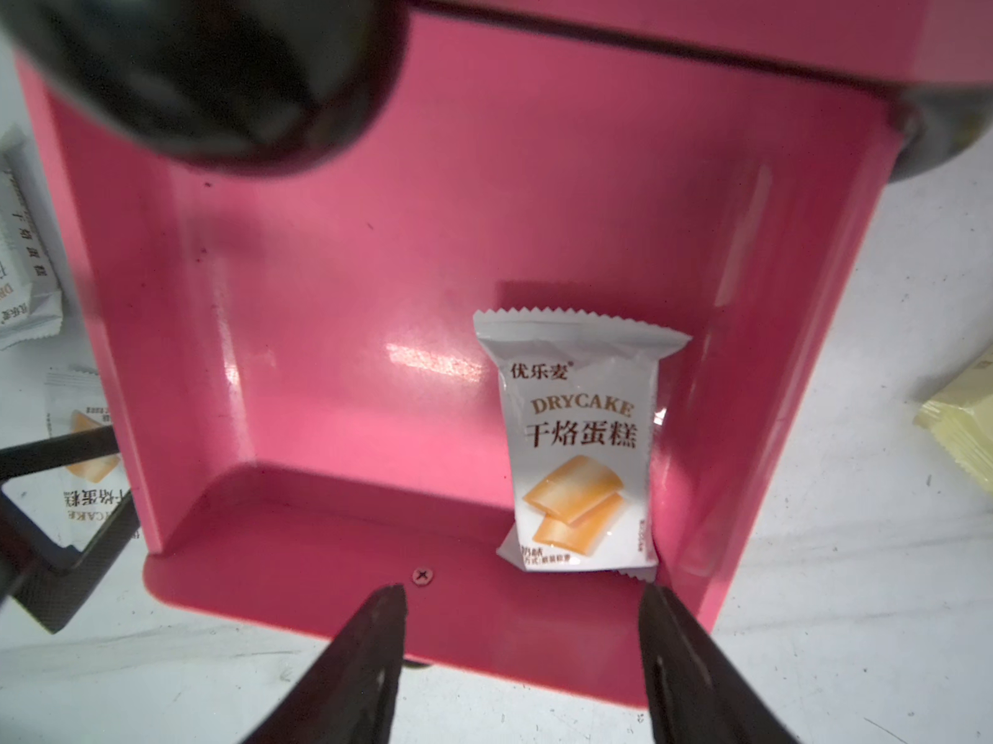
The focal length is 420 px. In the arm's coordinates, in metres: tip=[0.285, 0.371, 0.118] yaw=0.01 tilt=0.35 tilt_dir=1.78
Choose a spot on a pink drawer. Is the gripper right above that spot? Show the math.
Pink drawer: at (433, 354)
Going straight down, the gripper lands at: (538, 520)
Offset right in the picture: about -0.038 m
Offset up in the picture: about 0.050 m
Picture right, in the arm's axes = (cos(yaw), sin(yaw)) = (cos(0.01), sin(0.01)) = (1.000, 0.010)
Picture up, in the arm's axes = (-sin(yaw), cos(yaw)) = (-0.010, 1.000)
Move = offset right * picture right + offset up * picture up = -0.038 * (1.000, 0.010) + 0.050 * (-0.010, 1.000) = (-0.038, 0.050) m
Target = tip + move = (0.285, 0.371) + (-0.038, 0.050) = (0.247, 0.421) m
Length of the move = sqrt((-0.038)^2 + 0.050^2) = 0.063 m
Lined up (within 0.02 m)? 0.063 >= 0.02, so no
